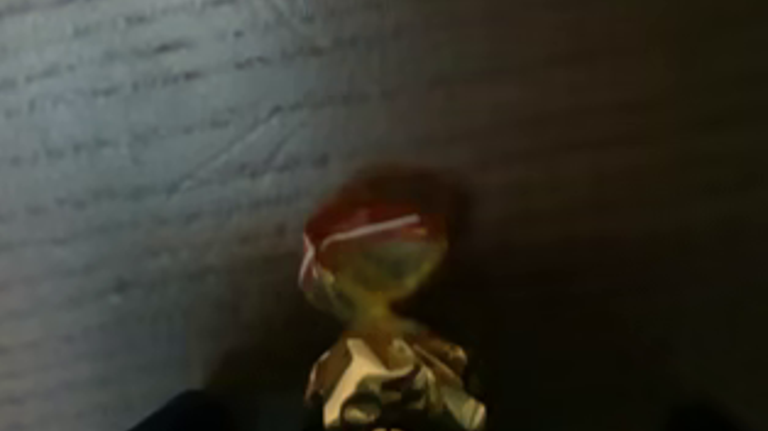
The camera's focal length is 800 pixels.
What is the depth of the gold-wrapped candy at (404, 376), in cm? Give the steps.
Physical size ~ 1.7 cm
Endpoints: (309, 379), (473, 375)
Apparent size = sqrt((473 - 309)**2 + (379 - 375)**2) = 164 px
Distance = focal length * physical size / apparent size = 800 * 1.7 / 164 = 8.3 cm
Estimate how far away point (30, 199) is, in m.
0.093
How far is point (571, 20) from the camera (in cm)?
9.1
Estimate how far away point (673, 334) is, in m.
0.099
